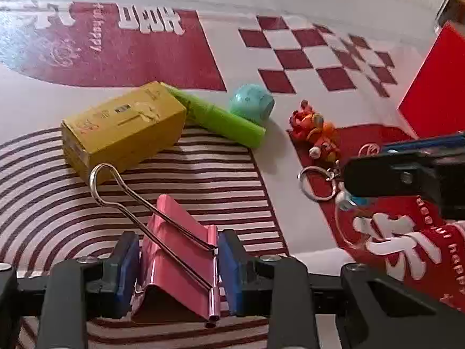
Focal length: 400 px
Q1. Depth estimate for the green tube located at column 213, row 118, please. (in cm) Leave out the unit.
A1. 26.6

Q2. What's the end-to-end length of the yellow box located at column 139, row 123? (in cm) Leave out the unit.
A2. 7.5

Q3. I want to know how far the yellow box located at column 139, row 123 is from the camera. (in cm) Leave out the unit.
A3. 22.4

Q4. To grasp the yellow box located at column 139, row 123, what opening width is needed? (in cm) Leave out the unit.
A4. 4.1

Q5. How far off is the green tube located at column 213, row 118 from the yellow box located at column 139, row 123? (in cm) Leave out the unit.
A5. 6.2

